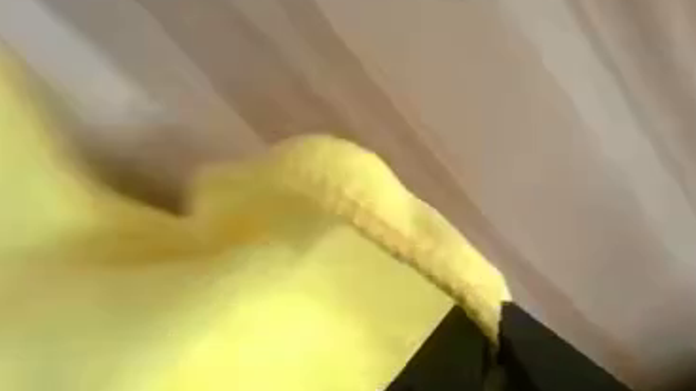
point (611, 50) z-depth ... 150 mm
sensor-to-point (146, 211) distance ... 186 mm
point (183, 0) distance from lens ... 155 mm
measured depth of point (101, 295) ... 179 mm
